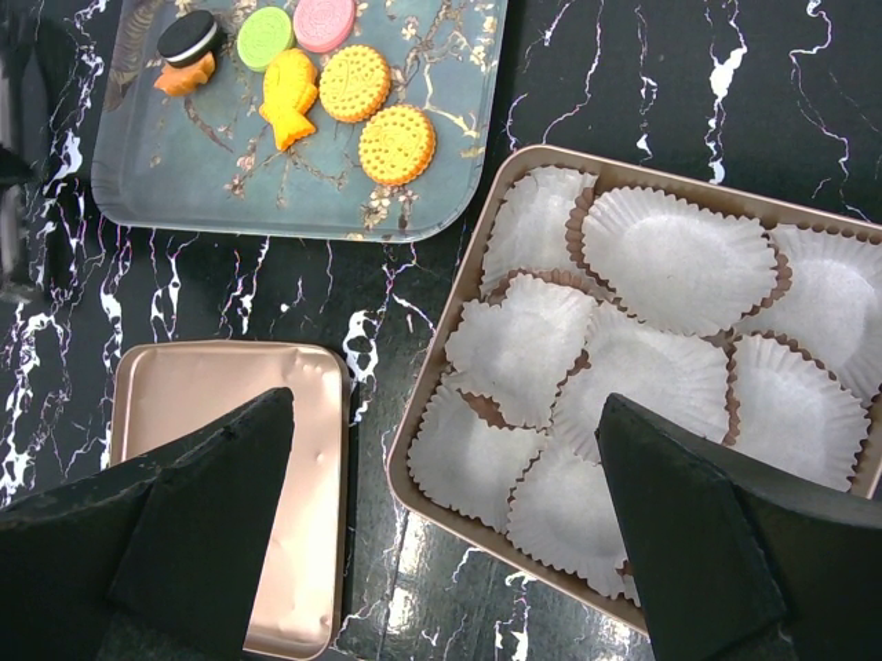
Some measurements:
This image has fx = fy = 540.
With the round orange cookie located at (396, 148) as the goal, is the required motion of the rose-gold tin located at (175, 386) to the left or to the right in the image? right
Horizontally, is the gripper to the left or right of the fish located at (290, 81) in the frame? right
